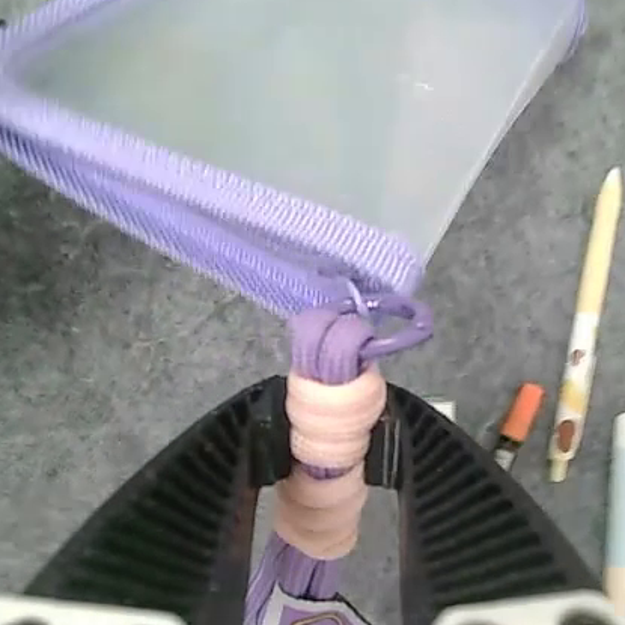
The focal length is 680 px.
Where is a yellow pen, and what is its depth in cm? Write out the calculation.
Pixel: (586, 307)
Opposite edges: (558, 481), (616, 167)
Apparent span = √((616 - 558)² + (481 - 167)²) = 319 px
Real span ≈ 15.1 cm
Distance = focal length × real span / apparent span = 680 × 15.1 / 319 = 32.2 cm
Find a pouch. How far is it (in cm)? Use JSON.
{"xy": [286, 79], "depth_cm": 26.5}
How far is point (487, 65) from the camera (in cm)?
29.5
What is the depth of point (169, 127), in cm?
25.0
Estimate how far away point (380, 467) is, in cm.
12.0
